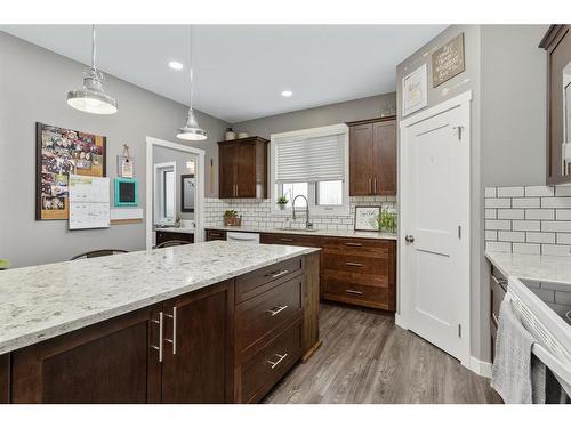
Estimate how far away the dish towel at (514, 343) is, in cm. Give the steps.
Opposite edges: (505, 296), (505, 403)
Real span ≈ 38.5 cm
Span in pixels = 403 - 296 = 107 px
Focal length ≈ 280 px
Depth = focal length × real span / span in pixels = 280 × 38.5 / 107 = 100.7 cm
